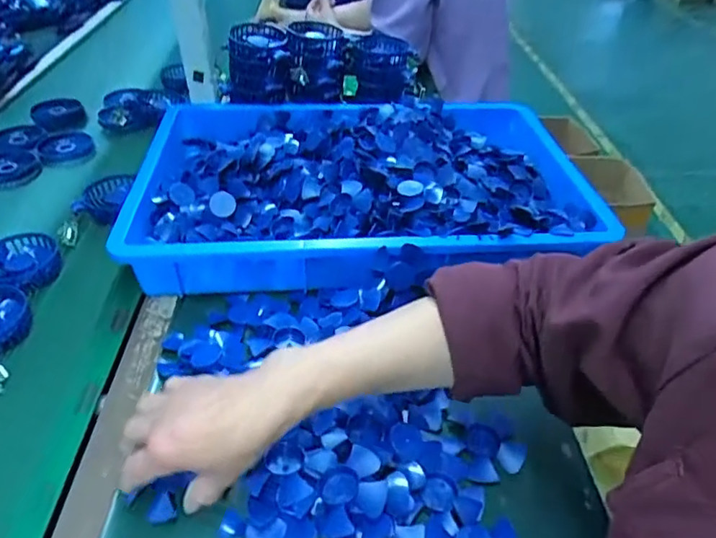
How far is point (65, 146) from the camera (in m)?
0.900
